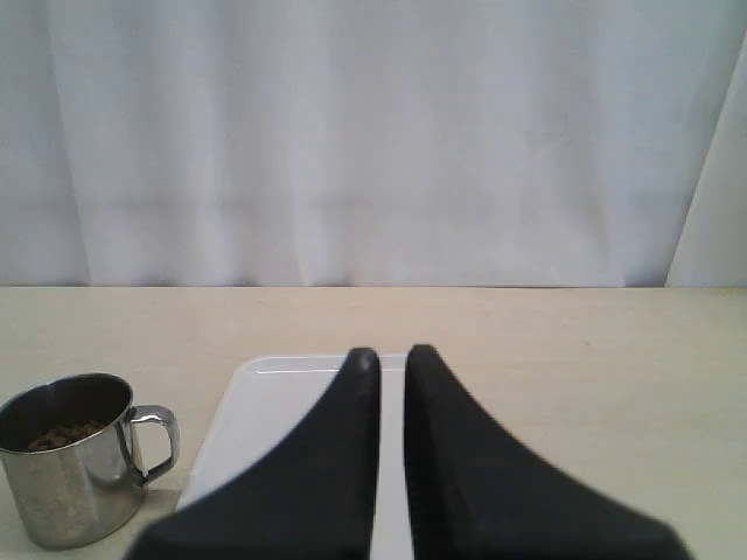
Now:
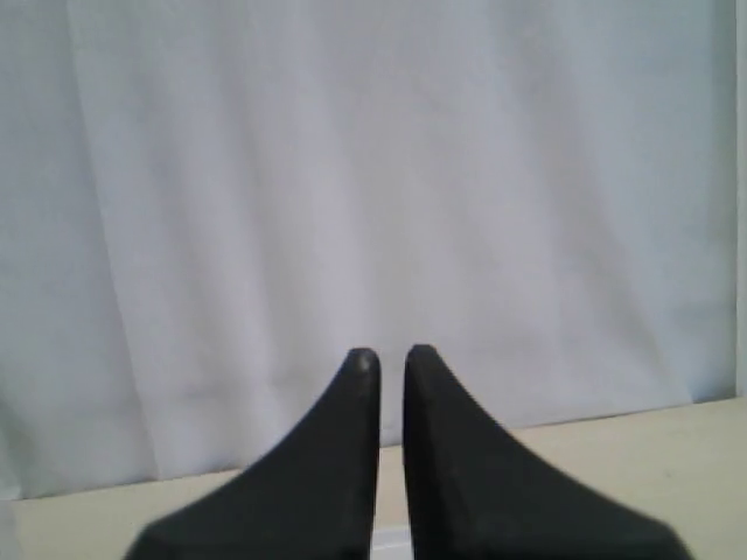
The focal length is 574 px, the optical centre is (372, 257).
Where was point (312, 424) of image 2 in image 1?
on the gripper
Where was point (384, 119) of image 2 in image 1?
out of view
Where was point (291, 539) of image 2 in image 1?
on the gripper
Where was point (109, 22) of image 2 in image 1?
out of view
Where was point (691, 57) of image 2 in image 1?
out of view
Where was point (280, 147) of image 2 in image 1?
out of view
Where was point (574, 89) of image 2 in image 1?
out of view
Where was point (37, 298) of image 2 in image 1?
out of view
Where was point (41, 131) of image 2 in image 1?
out of view
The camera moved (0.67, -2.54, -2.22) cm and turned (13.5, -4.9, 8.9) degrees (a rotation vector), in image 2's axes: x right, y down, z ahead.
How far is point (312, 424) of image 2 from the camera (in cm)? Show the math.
In image 1: it moves with the camera, so can't triangulate
Depth by eye ~ 8.3 cm
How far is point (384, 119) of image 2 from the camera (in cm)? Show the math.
In image 1: out of view, so can't triangulate
Depth by eye ~ 53.8 cm
